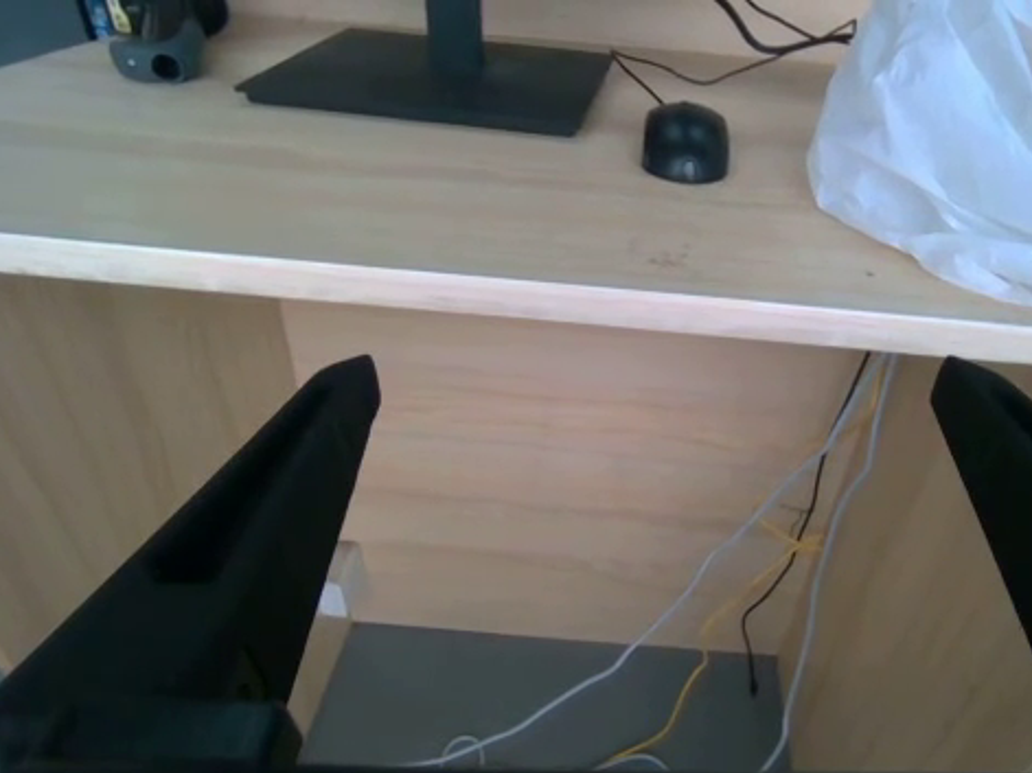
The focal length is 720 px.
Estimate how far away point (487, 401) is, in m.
0.881
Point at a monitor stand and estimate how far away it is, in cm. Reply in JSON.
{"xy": [441, 77], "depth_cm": 48.7}
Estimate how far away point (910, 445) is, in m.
0.736
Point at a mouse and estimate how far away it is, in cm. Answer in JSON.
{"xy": [684, 130], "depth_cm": 39.5}
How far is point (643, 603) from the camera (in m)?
1.084
